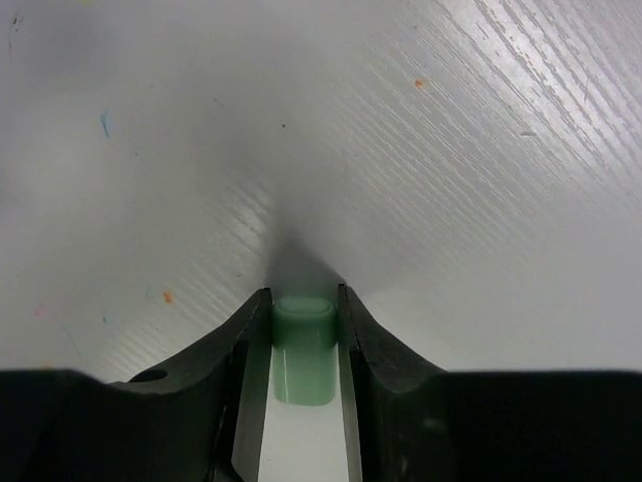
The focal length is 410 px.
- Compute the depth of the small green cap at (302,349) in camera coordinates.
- Approx. 5.3 in
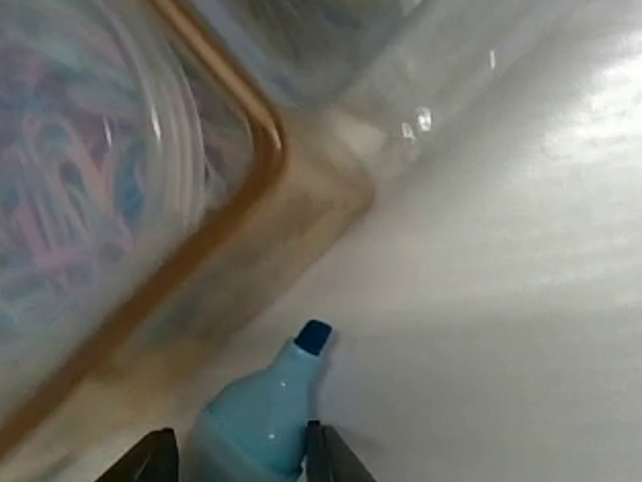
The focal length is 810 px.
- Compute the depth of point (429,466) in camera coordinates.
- Approx. 5.8 in
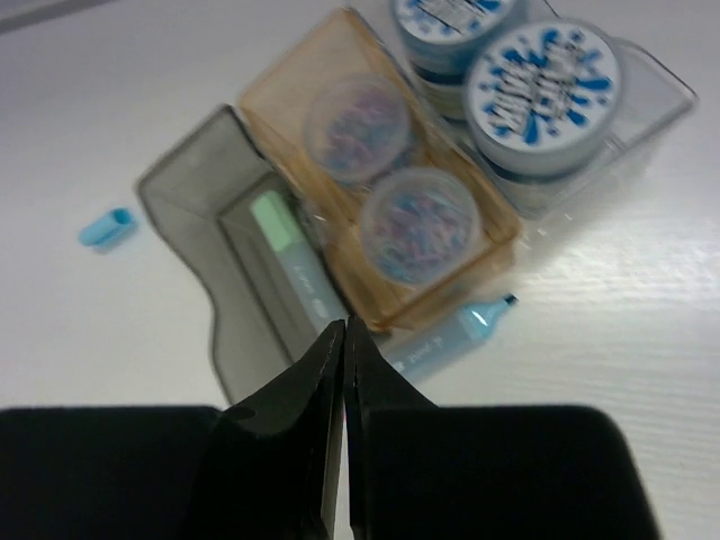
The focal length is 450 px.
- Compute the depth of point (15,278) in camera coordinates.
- Approx. 15.4 in
